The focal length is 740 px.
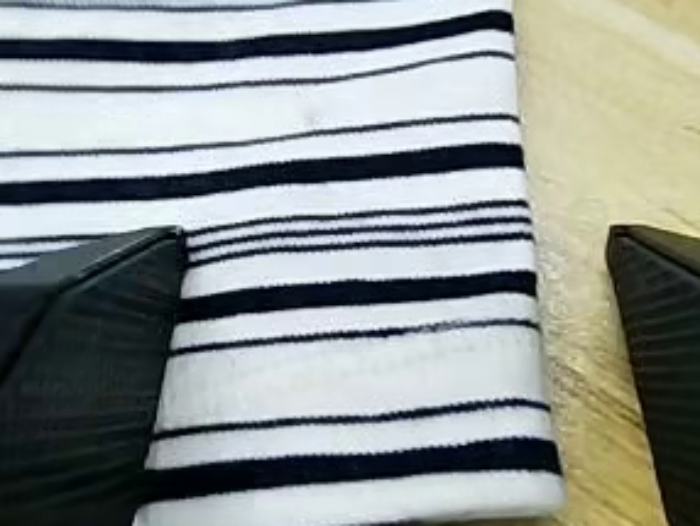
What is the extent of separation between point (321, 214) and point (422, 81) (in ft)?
0.081

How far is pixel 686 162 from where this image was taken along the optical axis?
0.098m

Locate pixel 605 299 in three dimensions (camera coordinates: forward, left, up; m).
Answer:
(0.097, -0.034, -0.005)

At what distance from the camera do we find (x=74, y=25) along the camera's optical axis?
0.115 metres

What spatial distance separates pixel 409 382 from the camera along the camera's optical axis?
93 millimetres

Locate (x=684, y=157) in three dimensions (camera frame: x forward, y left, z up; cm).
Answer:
(9.8, -4.6, 1.4)

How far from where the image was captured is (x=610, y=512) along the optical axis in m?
0.090

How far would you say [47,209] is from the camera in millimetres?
108

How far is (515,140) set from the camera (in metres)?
0.101

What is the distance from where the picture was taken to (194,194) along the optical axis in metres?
0.106

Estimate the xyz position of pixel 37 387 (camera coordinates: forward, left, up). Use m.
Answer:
(0.068, 0.027, -0.011)

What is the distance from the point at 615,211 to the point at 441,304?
0.028 m

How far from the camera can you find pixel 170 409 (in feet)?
0.316

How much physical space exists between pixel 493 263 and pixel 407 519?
0.108 feet

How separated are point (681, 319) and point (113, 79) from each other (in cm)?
8.6

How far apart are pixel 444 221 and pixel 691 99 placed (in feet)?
0.130

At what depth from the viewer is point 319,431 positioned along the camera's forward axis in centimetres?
9.3
